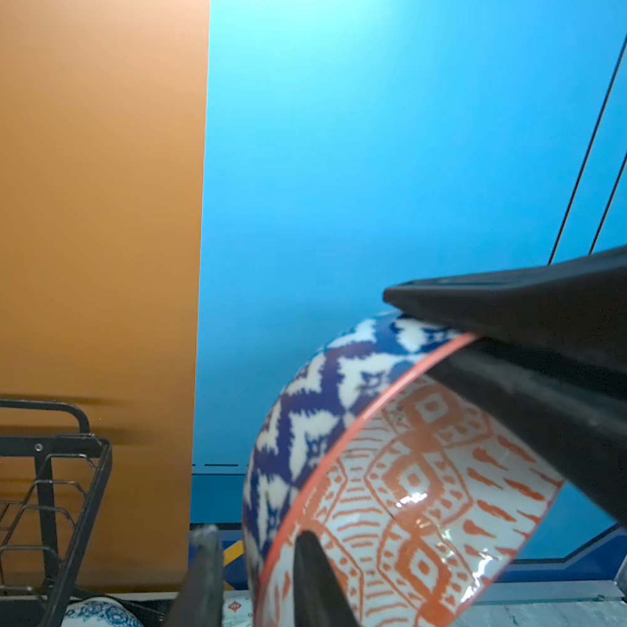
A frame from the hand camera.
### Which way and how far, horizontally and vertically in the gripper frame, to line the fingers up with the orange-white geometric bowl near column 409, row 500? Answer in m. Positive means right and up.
0.057, -0.040

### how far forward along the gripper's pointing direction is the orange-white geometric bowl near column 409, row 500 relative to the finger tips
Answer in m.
0.049

